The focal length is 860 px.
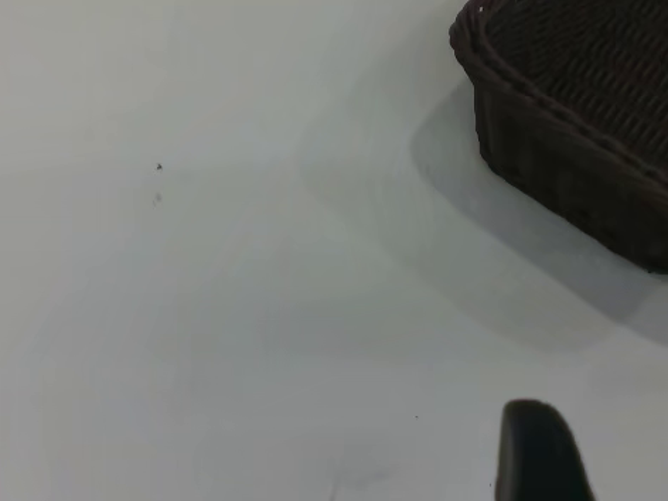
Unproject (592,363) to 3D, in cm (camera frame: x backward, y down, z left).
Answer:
(-44.5, 5.8, -13.3)

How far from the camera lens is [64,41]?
0.545 metres

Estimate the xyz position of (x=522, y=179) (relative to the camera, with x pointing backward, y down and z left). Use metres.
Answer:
(-0.477, -0.040, -0.104)

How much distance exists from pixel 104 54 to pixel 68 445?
9.57 inches

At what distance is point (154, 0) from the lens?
560 millimetres

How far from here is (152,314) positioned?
0.460m

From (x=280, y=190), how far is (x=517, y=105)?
15.2cm

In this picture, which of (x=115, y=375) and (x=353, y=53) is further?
(x=353, y=53)

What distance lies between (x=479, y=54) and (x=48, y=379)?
0.876 feet

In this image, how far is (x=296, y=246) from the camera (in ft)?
1.569

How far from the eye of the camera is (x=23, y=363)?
0.448 m

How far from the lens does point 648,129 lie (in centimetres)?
49.1

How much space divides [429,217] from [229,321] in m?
0.126

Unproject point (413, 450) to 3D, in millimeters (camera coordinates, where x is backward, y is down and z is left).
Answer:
(-425, 99, -39)

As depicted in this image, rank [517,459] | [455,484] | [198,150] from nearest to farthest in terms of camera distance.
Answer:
[517,459], [455,484], [198,150]

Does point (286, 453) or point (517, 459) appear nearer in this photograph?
point (517, 459)

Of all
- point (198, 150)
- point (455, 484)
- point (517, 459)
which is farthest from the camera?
point (198, 150)

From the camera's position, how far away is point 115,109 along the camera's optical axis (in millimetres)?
521

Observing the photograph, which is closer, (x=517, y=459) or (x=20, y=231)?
(x=517, y=459)

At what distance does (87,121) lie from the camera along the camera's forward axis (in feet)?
1.698

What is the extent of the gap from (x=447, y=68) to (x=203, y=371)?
0.239 metres

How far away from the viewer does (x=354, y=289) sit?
1.529 ft

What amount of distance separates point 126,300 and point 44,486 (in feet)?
0.331
